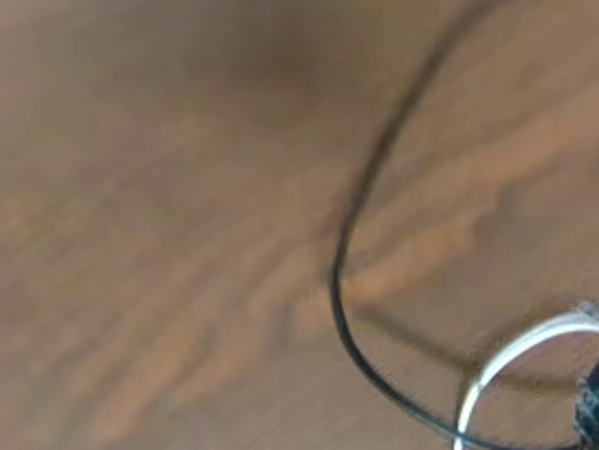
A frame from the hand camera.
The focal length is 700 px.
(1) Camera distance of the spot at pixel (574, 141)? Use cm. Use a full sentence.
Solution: The estimated depth of the spot at pixel (574, 141) from the camera is 38.0 cm.
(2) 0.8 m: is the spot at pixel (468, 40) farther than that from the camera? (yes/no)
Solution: no
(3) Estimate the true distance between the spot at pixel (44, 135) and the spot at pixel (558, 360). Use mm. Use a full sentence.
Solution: The 3D distance between the spot at pixel (44, 135) and the spot at pixel (558, 360) comes to 286 mm.
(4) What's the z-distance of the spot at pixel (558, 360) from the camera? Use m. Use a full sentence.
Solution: Relative to the camera, the spot at pixel (558, 360) sits at a depth of 0.349 m.
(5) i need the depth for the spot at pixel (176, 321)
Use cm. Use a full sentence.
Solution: Looking through the camera, the spot at pixel (176, 321) is about 34.9 cm away.
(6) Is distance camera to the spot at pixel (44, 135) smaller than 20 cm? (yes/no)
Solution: no
